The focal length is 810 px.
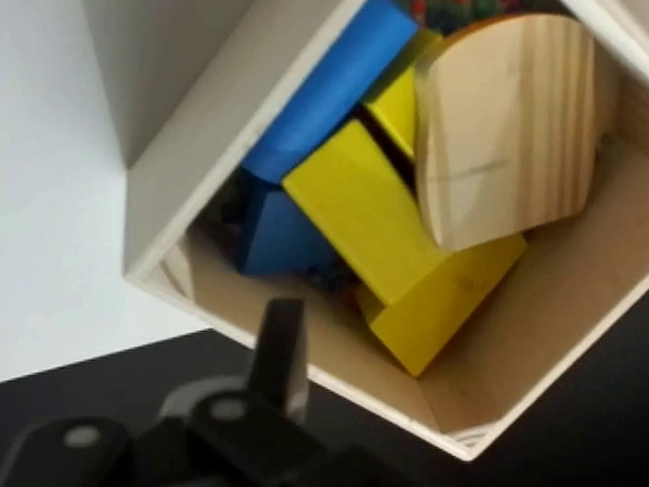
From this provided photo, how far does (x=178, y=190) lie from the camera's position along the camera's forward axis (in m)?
0.209

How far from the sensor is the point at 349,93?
225 mm

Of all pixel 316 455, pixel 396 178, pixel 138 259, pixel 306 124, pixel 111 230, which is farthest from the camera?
pixel 111 230

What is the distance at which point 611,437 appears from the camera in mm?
418

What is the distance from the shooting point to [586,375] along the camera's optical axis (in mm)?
392

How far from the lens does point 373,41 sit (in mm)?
218

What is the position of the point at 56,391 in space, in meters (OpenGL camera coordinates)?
(-0.102, -0.057, -0.316)

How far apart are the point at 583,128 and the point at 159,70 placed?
135 mm

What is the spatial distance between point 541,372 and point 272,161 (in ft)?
0.355

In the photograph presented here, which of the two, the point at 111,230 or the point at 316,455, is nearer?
the point at 316,455

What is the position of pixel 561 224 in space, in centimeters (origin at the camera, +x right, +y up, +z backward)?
(8.3, 0.7, -28.1)

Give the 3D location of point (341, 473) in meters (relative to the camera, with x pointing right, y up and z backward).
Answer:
(0.002, -0.027, -0.094)

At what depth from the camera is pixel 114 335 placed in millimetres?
291

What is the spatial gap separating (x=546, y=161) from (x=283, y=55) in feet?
0.351

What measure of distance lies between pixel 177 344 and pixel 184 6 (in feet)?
0.408

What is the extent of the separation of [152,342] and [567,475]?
0.841 feet

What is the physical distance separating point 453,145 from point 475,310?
0.239ft

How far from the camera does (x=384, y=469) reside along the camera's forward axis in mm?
95

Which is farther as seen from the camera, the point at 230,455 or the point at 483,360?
the point at 483,360

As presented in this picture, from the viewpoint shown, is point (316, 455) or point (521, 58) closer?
point (316, 455)

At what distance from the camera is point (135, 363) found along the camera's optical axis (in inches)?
11.91

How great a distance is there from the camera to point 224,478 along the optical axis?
0.109m

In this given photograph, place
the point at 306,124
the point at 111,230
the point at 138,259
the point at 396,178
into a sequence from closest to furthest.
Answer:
the point at 138,259
the point at 306,124
the point at 396,178
the point at 111,230
